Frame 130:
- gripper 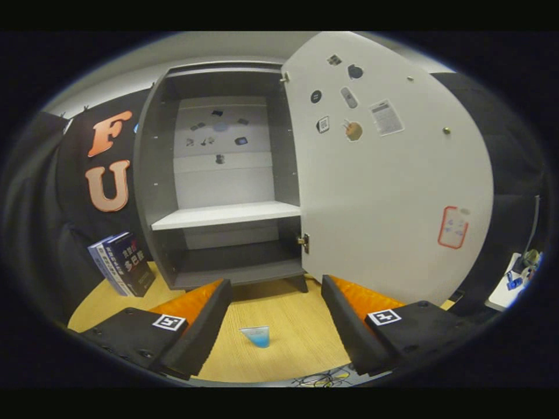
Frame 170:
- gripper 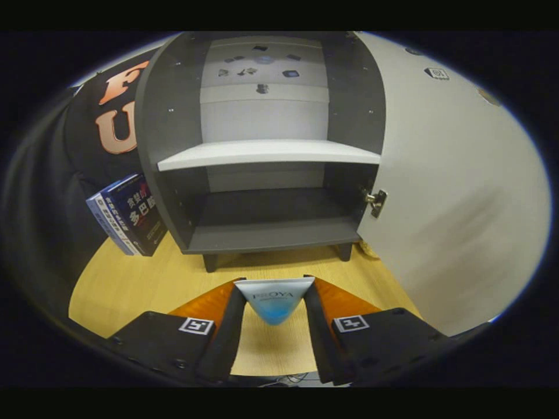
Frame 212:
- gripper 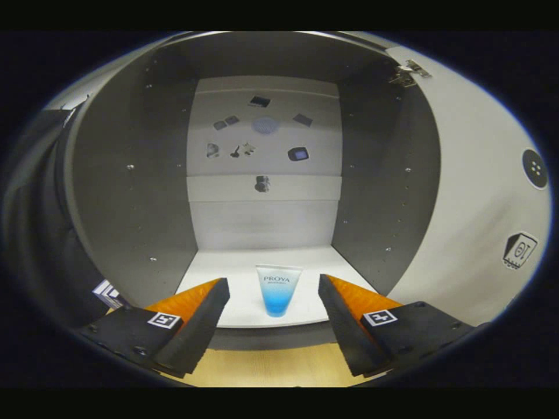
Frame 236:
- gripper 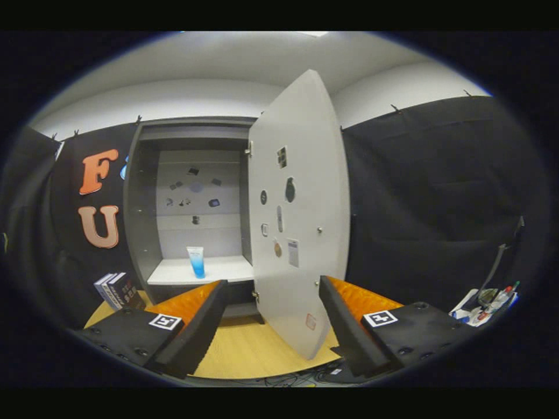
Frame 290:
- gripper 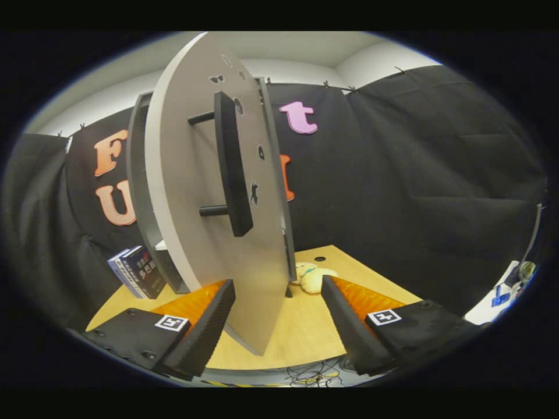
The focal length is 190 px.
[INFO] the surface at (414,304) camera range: 73 millimeters.
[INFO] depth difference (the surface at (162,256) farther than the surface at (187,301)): 395 millimeters.
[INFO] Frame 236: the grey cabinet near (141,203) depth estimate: 541 millimeters.
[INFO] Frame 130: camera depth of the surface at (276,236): 815 millimeters.
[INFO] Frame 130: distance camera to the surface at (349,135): 278 millimeters.
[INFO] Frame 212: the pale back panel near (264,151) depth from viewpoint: 445 millimeters.
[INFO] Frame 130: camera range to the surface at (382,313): 72 millimeters.
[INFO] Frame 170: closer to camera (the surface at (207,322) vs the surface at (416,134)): The surface at (207,322).
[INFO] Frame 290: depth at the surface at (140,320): 59 millimeters.
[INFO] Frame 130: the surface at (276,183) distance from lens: 735 millimeters.
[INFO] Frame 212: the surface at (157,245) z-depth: 275 millimeters.
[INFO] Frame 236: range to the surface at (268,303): 516 millimeters.
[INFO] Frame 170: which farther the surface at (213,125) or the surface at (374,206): The surface at (213,125).
